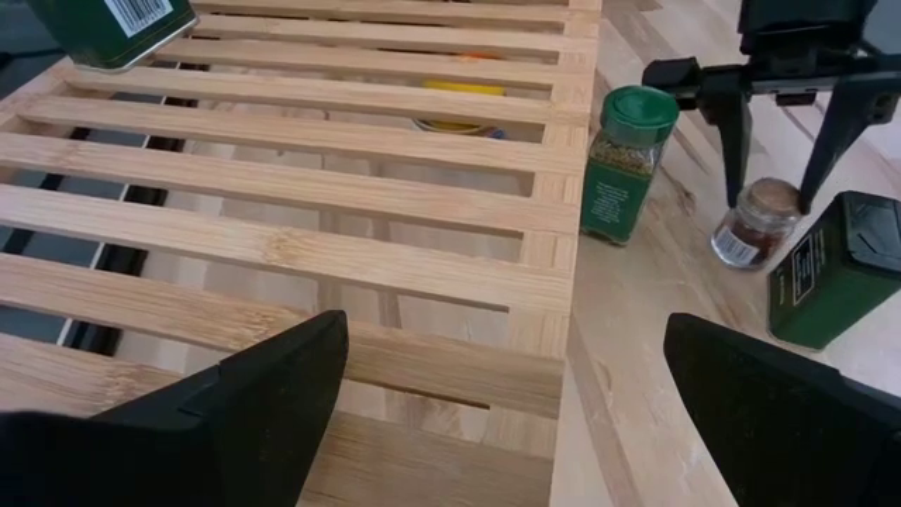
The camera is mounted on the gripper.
real distance the smaller jar seen at column 758, row 223 to the dark green squarish tin seen at column 834, row 280 ... 5.7 cm
length (the smaller jar seen at column 758, row 223) ... 6.3 cm
far object the smaller jar seen at column 758, row 223 vs the dark green squarish tin seen at column 834, row 280 ... the smaller jar
